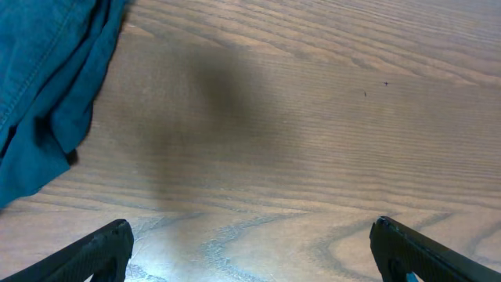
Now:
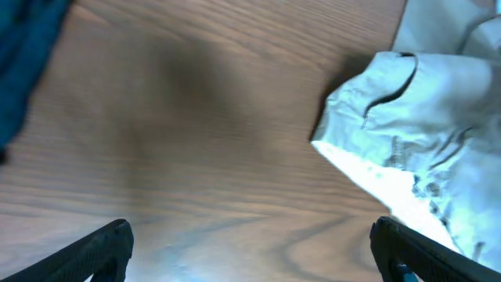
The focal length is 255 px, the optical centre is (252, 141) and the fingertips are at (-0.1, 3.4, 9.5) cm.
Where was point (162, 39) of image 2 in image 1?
[200, 46]
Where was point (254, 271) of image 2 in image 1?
[296, 267]
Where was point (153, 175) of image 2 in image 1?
[196, 172]
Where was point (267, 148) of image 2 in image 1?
[304, 145]
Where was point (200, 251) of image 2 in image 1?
[243, 246]
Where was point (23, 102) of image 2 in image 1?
[89, 110]
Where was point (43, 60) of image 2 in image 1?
[103, 73]
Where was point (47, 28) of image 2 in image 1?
[105, 45]
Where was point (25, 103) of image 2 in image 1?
[91, 111]
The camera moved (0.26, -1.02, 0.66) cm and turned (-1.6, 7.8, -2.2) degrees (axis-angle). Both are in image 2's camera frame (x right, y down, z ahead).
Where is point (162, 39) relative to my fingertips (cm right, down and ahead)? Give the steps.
Same point in image 1: (200, 46)
Lens distortion: small
Without the rotation = (200, 46) rotated by (1.6, -7.8, 2.2) degrees = (166, 31)
Shift in y = 31 - 39 = -8 px, too small to triangulate
Depth by eye ~ 26.3 cm
Right of the camera = (x - centre x) * depth / focal length = (162 - 252) * 26.3 / 255 = -9.3 cm
Down from the camera = (y - centre y) * depth / focal length = (39 - 141) * 26.3 / 255 = -10.5 cm
From the fingertips = (right, down, depth) - fingertips = (-9.3, -10.5, 26.3) - (-0.1, 3.4, 9.5) = (-9.2, -13.9, 16.8) cm
Between the fingers? no
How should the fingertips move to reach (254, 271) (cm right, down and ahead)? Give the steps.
Same point in image 1: (296, 267)
Lens distortion: small
Without the rotation = (296, 267) rotated by (1.6, -7.8, 2.2) degrees = (256, 258)
Shift in y = 258 - 271 = -13 px
Pixels from centre = 258 - 141 = 117 px
Depth = (focal length * move down - pixels from centre * move ahead) / shift = (255 * (-1.02) - 117 * 0.66) / (-13) = (-260.1 - 77.22) / (-13) = -337.32 / (-13) = 25.9 cm
Right of the camera = (x - centre x) * depth / focal length = (254 - 252) * 25.9 / 255 = 0.2 cm
Down from the camera = (y - centre y) * depth / focal length = (271 - 141) * 25.9 / 255 = 13.2 cm
From the fingertips = (right, down, depth) - fingertips = (0.2, 13.2, 25.9) - (-0.1, 3.4, 9.5) = (0.3, 9.8, 16.4) cm
Between the fingers? no
